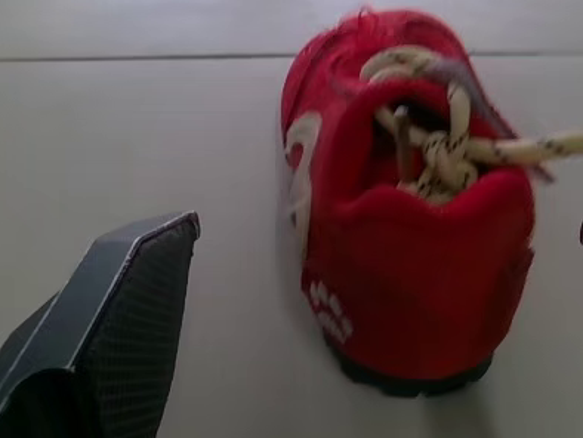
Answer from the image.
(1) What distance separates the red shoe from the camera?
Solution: about 124 mm
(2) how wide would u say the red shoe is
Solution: about 56 mm
